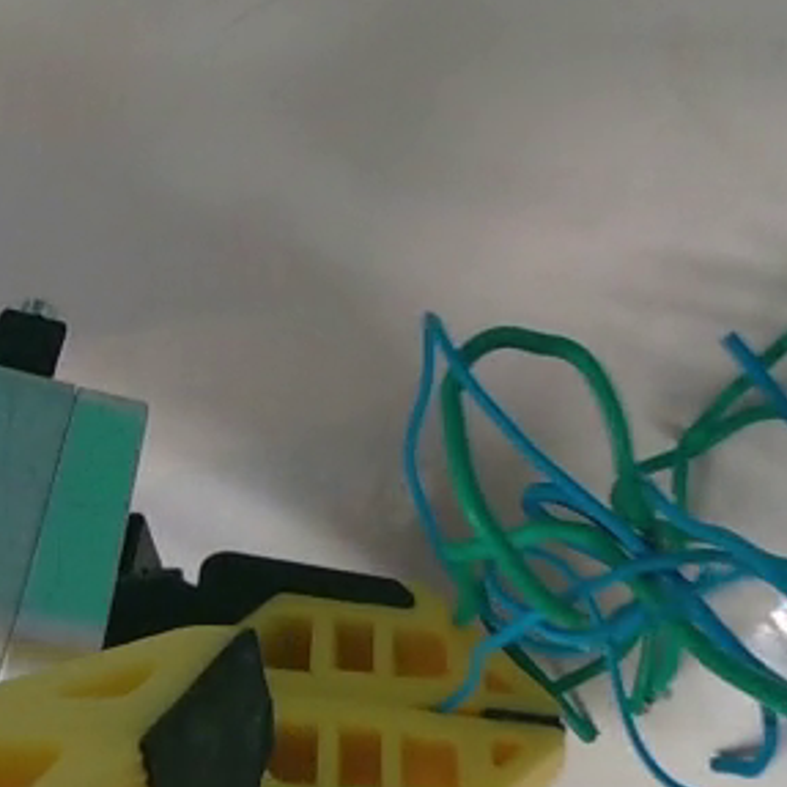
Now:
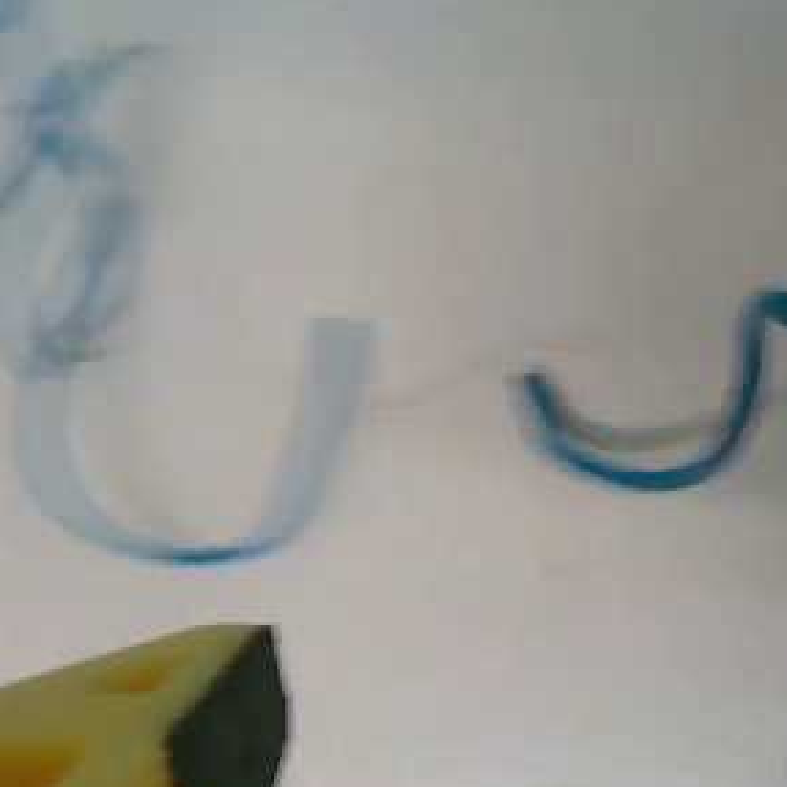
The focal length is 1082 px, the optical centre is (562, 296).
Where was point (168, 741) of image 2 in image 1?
on the gripper
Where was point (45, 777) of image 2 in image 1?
on the gripper
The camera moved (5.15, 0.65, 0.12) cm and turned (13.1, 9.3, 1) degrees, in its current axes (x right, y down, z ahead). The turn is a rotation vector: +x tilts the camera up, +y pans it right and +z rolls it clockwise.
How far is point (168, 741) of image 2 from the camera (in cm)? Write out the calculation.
In image 1: it moves with the camera, so can't triangulate
Estimated depth ~ 7.1 cm
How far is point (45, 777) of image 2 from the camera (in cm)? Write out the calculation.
In image 1: it moves with the camera, so can't triangulate
Estimated depth ~ 7.1 cm
